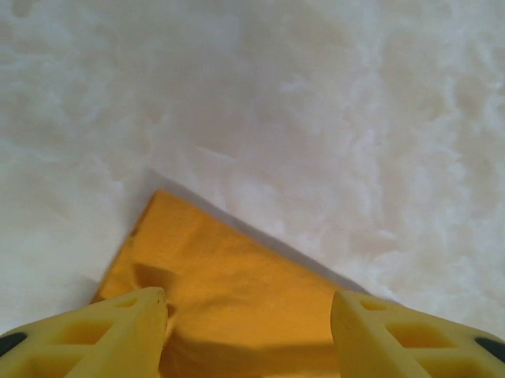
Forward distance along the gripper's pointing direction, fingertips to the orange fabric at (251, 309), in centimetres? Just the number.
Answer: 5.4
